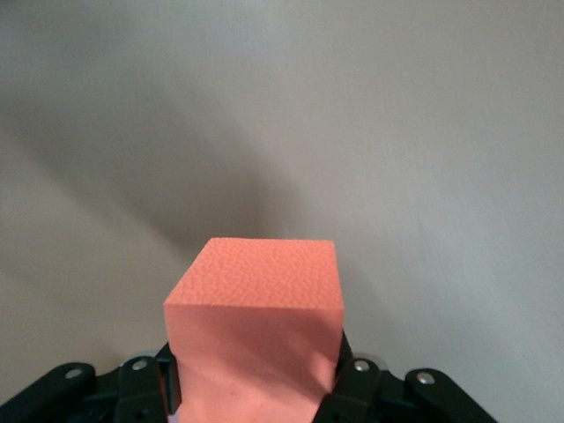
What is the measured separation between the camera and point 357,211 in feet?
0.743

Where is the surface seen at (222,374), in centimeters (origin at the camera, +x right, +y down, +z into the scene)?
(-2.2, 5.7, 12.1)

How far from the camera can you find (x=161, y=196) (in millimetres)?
232

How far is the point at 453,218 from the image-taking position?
0.224m

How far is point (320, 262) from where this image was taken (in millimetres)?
143

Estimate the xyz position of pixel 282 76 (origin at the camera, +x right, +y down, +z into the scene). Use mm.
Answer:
(-1, -85, 208)

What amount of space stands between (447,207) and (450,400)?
15.0cm

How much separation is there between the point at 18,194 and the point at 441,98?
290mm

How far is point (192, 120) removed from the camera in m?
0.218

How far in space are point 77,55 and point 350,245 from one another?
0.213 metres

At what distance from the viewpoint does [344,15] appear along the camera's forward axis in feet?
0.649

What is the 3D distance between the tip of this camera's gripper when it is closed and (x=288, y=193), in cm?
9.9

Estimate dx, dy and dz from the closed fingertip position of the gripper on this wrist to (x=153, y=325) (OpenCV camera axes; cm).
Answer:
(-8.9, 2.2, 9.4)

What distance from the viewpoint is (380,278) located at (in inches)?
9.36

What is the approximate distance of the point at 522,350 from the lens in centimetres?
24.5

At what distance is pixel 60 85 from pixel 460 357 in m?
0.333

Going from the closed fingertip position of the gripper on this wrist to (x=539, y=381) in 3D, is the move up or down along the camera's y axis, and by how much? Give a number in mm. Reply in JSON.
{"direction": "down", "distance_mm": 60}

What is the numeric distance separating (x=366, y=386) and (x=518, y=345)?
205 mm

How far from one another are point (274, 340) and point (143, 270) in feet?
0.541

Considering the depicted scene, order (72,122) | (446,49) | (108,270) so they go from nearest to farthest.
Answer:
(446,49)
(72,122)
(108,270)

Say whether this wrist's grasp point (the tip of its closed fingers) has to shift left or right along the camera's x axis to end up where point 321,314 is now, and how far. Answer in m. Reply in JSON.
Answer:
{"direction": "right", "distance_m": 0.022}

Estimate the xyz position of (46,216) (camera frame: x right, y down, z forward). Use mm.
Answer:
(-170, 1, 241)

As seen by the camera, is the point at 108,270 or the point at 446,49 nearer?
the point at 446,49

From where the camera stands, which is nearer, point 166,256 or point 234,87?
point 234,87

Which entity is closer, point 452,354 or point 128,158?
point 128,158

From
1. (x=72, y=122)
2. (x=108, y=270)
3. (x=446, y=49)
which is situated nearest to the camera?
(x=446, y=49)

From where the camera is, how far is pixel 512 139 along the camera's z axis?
209mm
